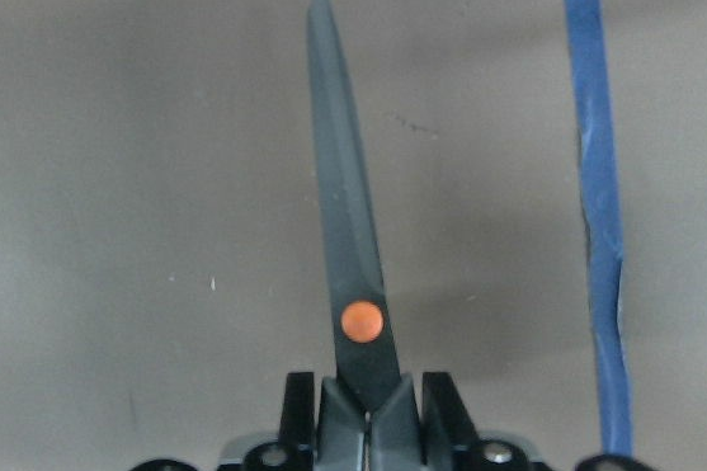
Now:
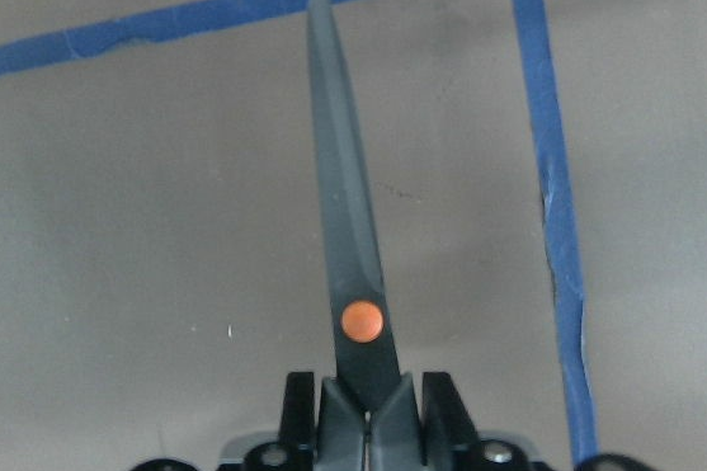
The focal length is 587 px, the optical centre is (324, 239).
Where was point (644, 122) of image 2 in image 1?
[700, 50]
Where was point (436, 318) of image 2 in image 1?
[450, 274]
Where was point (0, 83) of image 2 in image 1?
out of view
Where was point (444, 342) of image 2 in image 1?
[459, 302]
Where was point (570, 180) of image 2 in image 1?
[612, 117]
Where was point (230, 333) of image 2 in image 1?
[213, 285]
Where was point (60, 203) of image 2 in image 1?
[22, 127]
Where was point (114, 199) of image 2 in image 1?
[84, 124]
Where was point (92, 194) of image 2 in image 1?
[58, 118]
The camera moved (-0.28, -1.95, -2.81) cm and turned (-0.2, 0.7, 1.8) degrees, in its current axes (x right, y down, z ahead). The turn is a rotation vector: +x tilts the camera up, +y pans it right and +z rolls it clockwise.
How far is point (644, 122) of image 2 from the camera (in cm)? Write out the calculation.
In image 1: (700, 50)
Lens distortion: small
Corrected for the turn = (700, 50) rotated by (0.2, -0.7, -1.8) degrees = (684, 38)
Disparity in y = 38 − 122 = -84 px
Pixels from centre = 38 − 239 = -201 px
Depth = (focal length × move down − pixels from centre × move ahead) / disparity = (587 × (-1.95) − (-201) × (-2.81)) / (-84) = (-1144.65 − 564.81) / (-84) = -1709.46 / (-84) = 20.4 cm
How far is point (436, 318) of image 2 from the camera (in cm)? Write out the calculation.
In image 1: (450, 274)
Lens distortion: small
Corrected for the turn = (450, 274) rotated by (0.2, -0.7, -1.8) degrees = (443, 268)
Disparity in y = 268 − 318 = -50 px
Pixels from centre = 268 − 239 = 29 px
Depth = (focal length × move down − pixels from centre × move ahead) / disparity = (587 × (-1.95) − 29 × (-2.81)) / (-50) = (-1144.65 − (-81.49)) / (-50) = -1063.16 / (-50) = 21.3 cm
